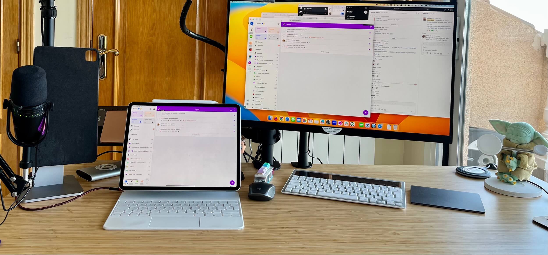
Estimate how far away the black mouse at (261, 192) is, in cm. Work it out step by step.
Opposite edges: (248, 192), (275, 192)
True size across the line of sight ~ 6.3 cm
Apparent size = 275 - 248 = 27 px
Focal length ~ 380 px
Distance from the camera = focal length * true size / apparent size = 380 * 6.3 / 27 = 88.7 cm
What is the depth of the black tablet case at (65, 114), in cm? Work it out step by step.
Opposite edges: (65, 47), (70, 164)
True size across the line of sight ~ 28.5 cm
Apparent size = sqrt((70 - 65)**2 + (164 - 47)**2) = 117 px
Distance from the camera = focal length * true size / apparent size = 380 * 28.5 / 117 = 92.6 cm
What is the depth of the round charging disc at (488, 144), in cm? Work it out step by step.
Opposite edges: (476, 145), (502, 145)
True size across the line of sight ~ 6.7 cm
Apparent size = 502 - 476 = 26 px
Distance from the camera = focal length * true size / apparent size = 380 * 6.7 / 26 = 97.9 cm
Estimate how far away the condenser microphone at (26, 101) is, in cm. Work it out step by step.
Opposite edges: (21, 66), (33, 146)
True size across the line of sight ~ 16.7 cm
Apparent size = sqrt((33 - 21)**2 + (146 - 66)**2) = 81 px
Distance from the camera = focal length * true size / apparent size = 380 * 16.7 / 81 = 78.3 cm
